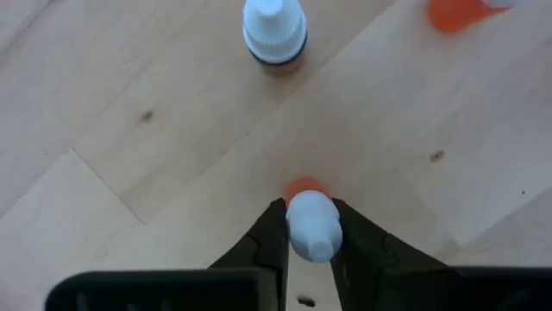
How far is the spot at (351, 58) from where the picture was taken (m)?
It's 0.108 m away.

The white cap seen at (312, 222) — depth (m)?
About 0.079 m.

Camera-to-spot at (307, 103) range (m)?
0.112 m or so.

